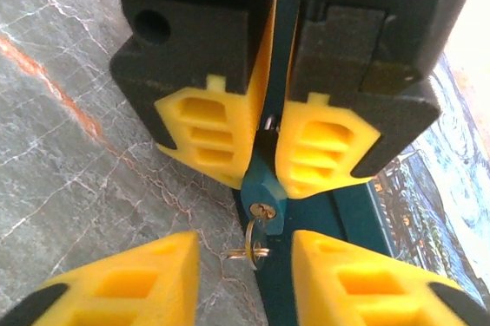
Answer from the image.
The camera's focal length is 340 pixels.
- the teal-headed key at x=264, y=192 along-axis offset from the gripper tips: 0.9 cm.
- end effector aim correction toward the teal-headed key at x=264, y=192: Right by 0.5 cm, up by 1.2 cm.
